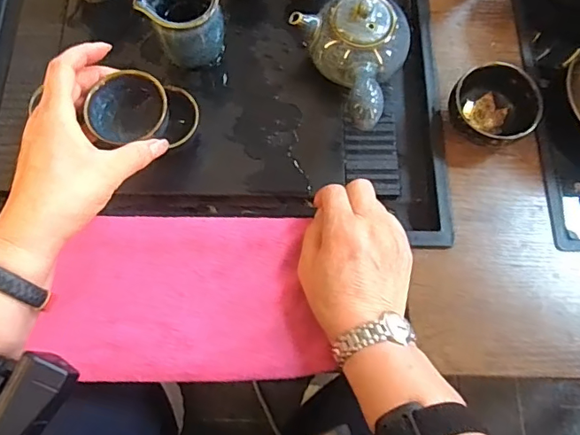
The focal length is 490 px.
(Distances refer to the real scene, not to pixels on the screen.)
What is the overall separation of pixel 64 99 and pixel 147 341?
206mm

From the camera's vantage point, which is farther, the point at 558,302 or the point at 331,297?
the point at 558,302

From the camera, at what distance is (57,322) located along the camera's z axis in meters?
0.397

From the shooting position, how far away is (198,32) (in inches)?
17.59

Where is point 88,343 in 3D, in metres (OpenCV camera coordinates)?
(-0.167, 0.103, 0.401)

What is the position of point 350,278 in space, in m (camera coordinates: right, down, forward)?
(0.045, 0.046, 0.382)

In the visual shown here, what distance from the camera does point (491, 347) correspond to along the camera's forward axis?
0.424 meters

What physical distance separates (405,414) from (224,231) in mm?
202

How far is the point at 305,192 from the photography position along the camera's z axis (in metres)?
0.474

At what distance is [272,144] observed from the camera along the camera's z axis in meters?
0.473

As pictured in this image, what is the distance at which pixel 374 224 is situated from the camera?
0.393 metres

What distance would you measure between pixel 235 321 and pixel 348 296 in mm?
100

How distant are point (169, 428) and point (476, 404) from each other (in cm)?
56.3

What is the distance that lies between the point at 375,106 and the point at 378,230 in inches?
4.21

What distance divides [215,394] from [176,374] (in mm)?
527

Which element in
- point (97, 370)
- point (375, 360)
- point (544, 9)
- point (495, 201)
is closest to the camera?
point (375, 360)

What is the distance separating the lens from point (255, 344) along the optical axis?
1.353 feet

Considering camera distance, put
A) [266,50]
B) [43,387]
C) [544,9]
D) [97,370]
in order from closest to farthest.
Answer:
[43,387] → [97,370] → [266,50] → [544,9]

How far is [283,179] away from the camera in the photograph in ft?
1.553

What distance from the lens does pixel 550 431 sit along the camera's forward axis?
0.914 meters

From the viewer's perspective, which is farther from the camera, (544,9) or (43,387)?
(544,9)

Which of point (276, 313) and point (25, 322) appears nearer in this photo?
point (25, 322)

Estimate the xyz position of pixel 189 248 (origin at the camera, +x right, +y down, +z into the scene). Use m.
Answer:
(-0.088, 0.027, 0.427)
